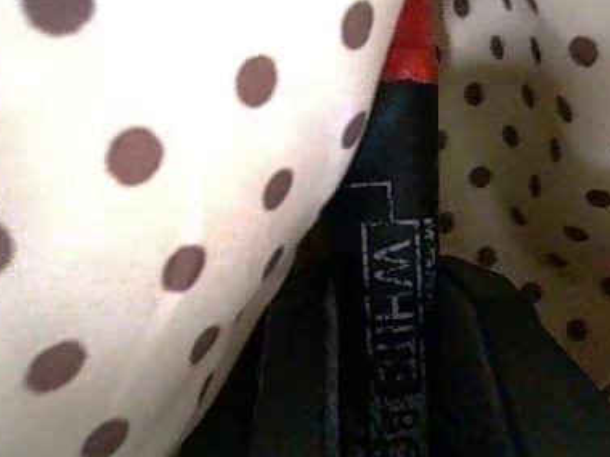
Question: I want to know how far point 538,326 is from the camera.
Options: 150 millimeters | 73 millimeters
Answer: 73 millimeters

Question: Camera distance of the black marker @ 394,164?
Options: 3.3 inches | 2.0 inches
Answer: 3.3 inches

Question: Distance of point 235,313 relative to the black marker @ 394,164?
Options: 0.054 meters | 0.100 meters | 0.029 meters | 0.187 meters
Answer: 0.029 meters

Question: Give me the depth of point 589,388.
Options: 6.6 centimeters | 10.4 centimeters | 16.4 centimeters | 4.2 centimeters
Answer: 6.6 centimeters

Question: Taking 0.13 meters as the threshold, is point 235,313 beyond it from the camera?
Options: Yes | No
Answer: No

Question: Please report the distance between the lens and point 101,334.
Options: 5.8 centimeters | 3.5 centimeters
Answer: 5.8 centimeters

